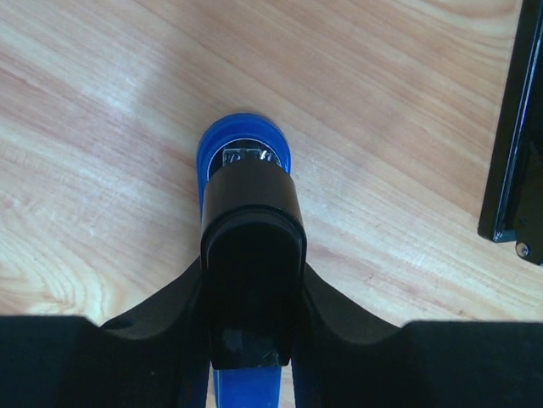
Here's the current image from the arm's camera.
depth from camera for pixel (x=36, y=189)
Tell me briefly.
Roughly 138mm from the viewpoint.
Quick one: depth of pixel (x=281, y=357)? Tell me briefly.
Approximately 115mm.
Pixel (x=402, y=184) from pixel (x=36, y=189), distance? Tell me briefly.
About 154mm.
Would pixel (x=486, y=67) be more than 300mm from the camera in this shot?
Nope
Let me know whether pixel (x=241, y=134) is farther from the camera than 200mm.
Nope
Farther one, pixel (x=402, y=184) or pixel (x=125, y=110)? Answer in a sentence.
I'd go with pixel (x=402, y=184).
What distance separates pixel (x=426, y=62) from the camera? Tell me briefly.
About 148mm from the camera.
